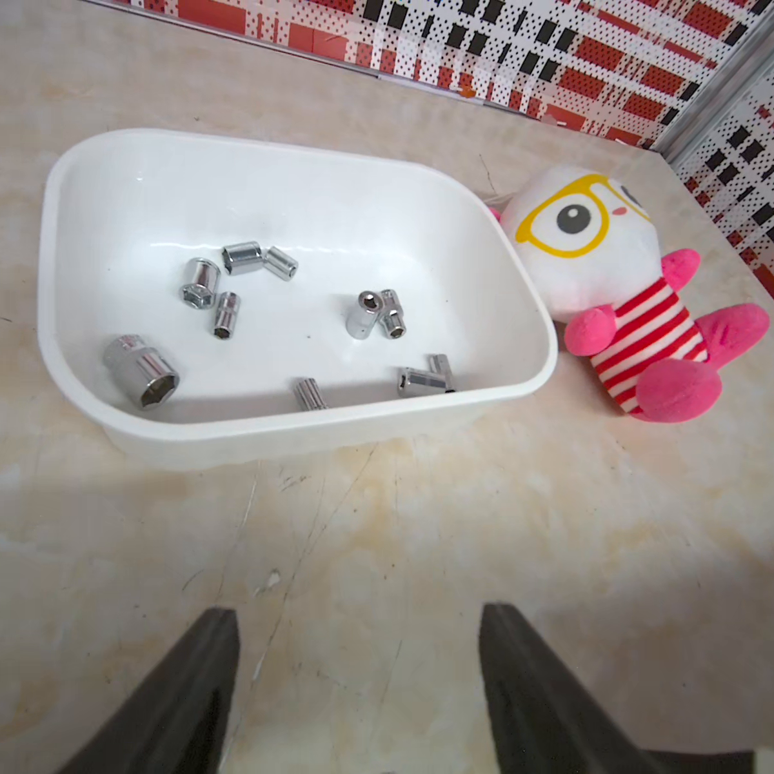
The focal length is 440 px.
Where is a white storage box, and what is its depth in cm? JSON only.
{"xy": [150, 195], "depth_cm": 24.2}
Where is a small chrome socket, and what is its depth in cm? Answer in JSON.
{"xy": [360, 320], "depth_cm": 27.1}
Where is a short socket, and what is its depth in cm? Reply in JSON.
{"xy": [146, 377], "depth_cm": 20.3}
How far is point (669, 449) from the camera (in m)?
0.33
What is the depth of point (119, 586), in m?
0.18
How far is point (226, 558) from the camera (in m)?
0.20
